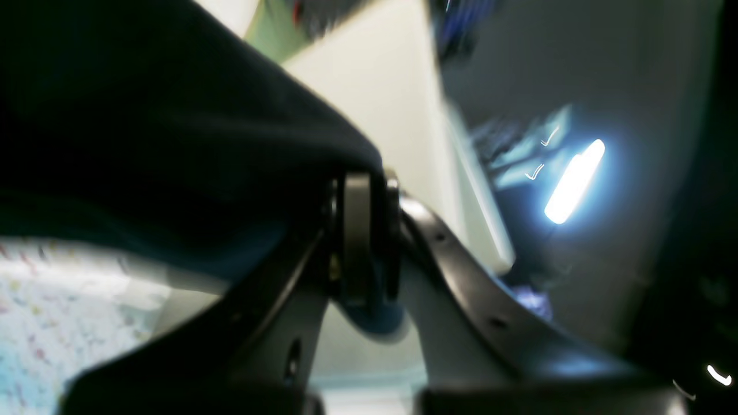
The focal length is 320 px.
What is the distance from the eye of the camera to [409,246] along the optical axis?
8.4cm

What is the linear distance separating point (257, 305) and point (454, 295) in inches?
1.52

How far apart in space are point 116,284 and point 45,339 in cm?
9.3

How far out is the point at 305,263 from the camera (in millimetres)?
76

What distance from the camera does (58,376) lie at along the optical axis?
357 mm

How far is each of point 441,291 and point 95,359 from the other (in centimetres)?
51.4

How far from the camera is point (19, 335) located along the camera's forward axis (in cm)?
33.7

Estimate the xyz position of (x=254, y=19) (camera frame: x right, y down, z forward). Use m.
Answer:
(-0.303, -0.498, 0.832)

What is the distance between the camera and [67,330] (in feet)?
1.231

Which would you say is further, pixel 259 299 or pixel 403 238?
pixel 403 238

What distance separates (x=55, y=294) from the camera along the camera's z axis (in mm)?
374

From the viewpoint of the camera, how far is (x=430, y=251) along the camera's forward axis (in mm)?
75

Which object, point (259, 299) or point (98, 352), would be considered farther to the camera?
point (98, 352)

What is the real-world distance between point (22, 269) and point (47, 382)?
0.429 ft

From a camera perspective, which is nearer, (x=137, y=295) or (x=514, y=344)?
(x=514, y=344)

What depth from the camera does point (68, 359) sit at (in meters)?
0.369

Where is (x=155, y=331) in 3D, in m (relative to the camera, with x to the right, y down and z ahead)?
(-0.309, 0.179, 0.456)
